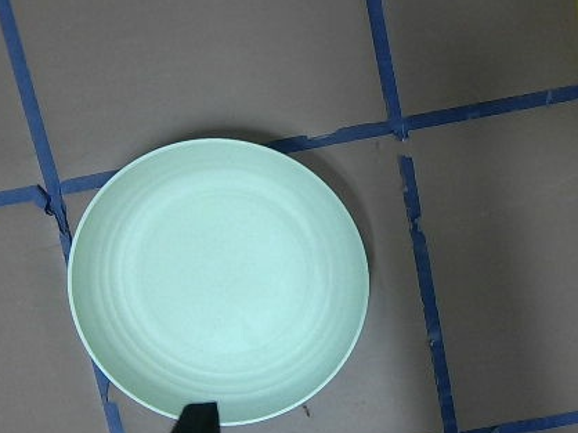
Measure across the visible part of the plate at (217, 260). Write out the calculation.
Physical span ~ 20.2 cm
Edges: (69, 261), (367, 300)
Apparent span = sqrt((367 - 69)**2 + (300 - 261)**2) = 301 px
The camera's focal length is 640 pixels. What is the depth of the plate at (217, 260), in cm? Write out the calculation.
Depth = focal length * physical span / apparent span = 640 * 20.2 / 301 = 43.0 cm
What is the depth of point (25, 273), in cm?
45.0
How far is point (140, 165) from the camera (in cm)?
42.4
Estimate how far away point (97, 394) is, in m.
0.465
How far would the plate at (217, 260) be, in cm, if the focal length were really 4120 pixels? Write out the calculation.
Depth = focal length * physical span / apparent span = 4120 * 20.2 / 301 = 276.5 cm
